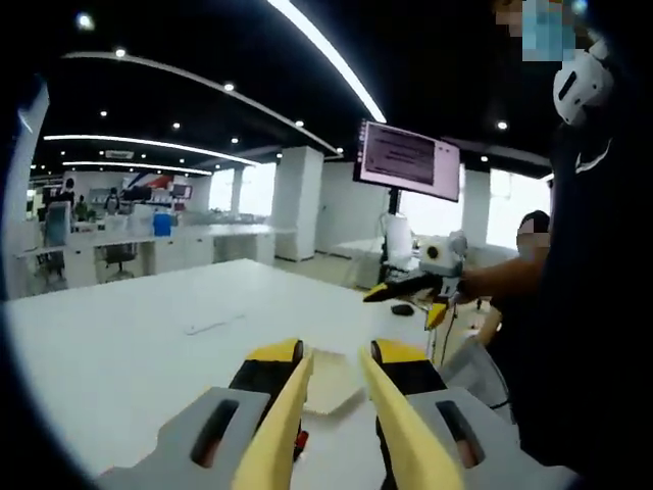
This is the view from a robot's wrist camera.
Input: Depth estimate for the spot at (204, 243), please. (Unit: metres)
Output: 2.28 m
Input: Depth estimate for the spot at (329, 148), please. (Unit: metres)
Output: 4.54 m
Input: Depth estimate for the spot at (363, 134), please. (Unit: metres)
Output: 0.96 m
